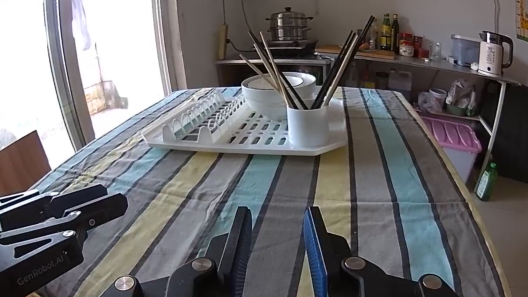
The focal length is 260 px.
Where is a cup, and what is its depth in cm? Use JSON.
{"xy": [308, 125], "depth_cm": 38.4}
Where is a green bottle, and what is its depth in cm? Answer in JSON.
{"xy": [489, 176], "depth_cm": 110.2}
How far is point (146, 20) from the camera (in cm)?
124.6
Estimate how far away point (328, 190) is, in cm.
31.8
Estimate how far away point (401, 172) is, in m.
0.340
